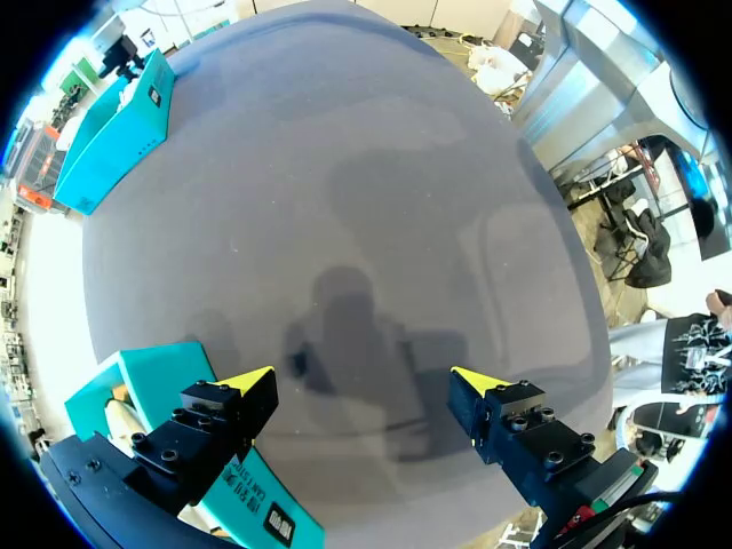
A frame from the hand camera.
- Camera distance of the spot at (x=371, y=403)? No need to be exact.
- Approximately 26 cm.
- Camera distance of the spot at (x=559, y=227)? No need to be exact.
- Approximately 32 cm.
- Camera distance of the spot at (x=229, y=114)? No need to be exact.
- Approximately 31 cm.
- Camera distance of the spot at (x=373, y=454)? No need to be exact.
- Approximately 25 cm.
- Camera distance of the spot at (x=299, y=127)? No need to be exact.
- Approximately 31 cm.
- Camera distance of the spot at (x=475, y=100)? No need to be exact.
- Approximately 35 cm.
